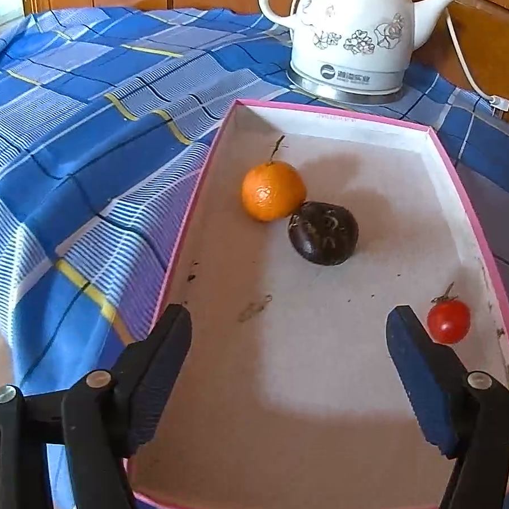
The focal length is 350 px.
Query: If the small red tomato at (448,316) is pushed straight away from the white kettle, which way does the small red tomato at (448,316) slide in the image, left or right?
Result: right
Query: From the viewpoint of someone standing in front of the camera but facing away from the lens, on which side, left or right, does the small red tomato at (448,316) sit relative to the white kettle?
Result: right
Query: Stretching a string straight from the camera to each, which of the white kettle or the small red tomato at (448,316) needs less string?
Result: the small red tomato
